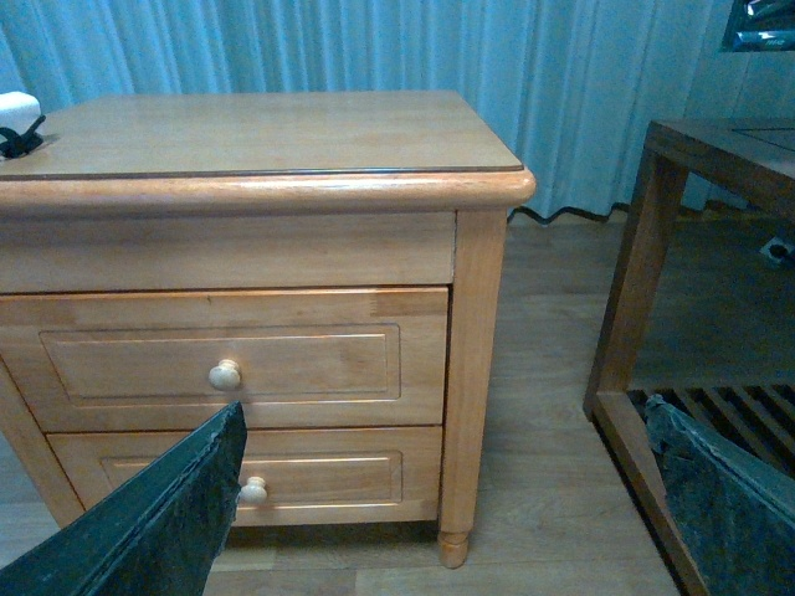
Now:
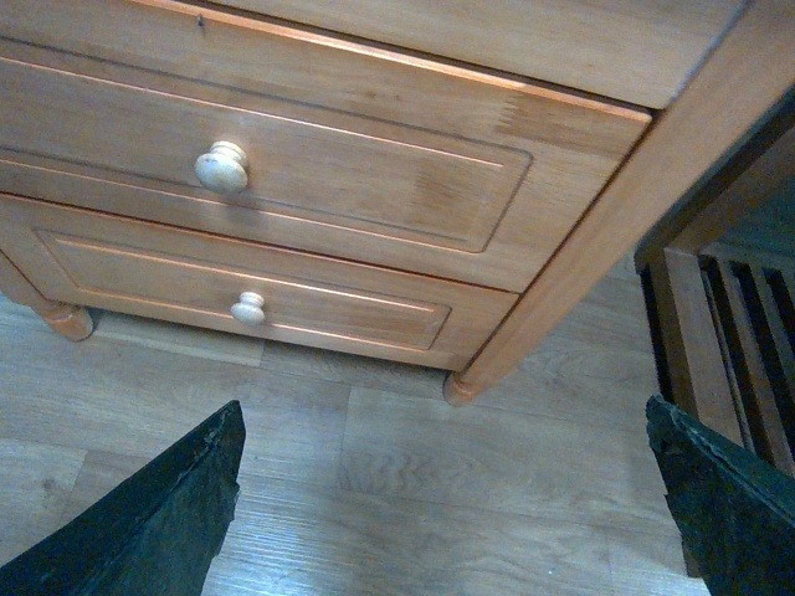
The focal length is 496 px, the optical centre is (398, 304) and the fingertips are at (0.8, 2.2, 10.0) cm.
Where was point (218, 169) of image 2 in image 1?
[222, 373]
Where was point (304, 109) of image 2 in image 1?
[267, 330]
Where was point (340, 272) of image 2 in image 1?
[314, 440]
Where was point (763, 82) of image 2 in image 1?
[490, 257]
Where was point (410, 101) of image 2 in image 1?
[321, 311]
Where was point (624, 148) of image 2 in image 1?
[444, 307]
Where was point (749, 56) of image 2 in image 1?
[474, 249]
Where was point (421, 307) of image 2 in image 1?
[380, 457]
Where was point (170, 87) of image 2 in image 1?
[194, 335]
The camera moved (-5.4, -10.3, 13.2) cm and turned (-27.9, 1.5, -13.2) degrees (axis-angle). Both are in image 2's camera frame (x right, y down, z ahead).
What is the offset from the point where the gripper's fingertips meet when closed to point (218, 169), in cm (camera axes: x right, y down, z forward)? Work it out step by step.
Same point in image 1: (222, 373)
Lens distortion: small
With the camera's turn undone = (222, 373) rotated by (27.9, -1.5, 13.2) degrees = (211, 76)
Shift in y = 76 - 169 = -93 px
Pixels from centre = 76 - 304 = -228 px
Depth = (focal length · move down - pixels from centre · move ahead) / shift = (496 · (-10.3) - (-228) · 13.2) / (-93) = (-5108.8 - (-3009.6)) / (-93) = -2099.2 / (-93) = 22.6 cm
Right of the camera = (x - centre x) · depth / focal length = (218 - 398) · 22.6 / 496 = -8.2 cm
Down from the camera = (y - centre y) · depth / focal length = (169 - 304) · 22.6 / 496 = -6.2 cm
From the fingertips = (right, down, depth) - fingertips = (-8.2, -6.2, 22.6) - (0.8, 2.2, 10.0) = (-9.0, -8.4, 12.6) cm
If I closed now, would that point be between the fingertips? no
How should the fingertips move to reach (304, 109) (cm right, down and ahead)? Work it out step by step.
Same point in image 1: (267, 330)
Lens distortion: small
With the camera's turn undone = (267, 330) rotated by (27.9, -1.5, 13.2) degrees = (264, 37)
Shift in y = 37 - 109 = -72 px
Pixels from centre = 37 - 304 = -267 px
Depth = (focal length · move down - pixels from centre · move ahead) / shift = (496 · (-10.3) - (-267) · 13.2) / (-72) = (-5108.8 - (-3524.4)) / (-72) = -1584.4 / (-72) = 22.0 cm
Right of the camera = (x - centre x) · depth / focal length = (304 - 398) · 22.0 / 496 = -4.2 cm
Down from the camera = (y - centre y) · depth / focal length = (109 - 304) · 22.0 / 496 = -8.6 cm
From the fingertips = (right, down, depth) - fingertips = (-4.2, -8.6, 22.0) - (0.8, 2.2, 10.0) = (-5.0, -10.8, 12.0) cm
If I closed now, would that point be between the fingertips? no
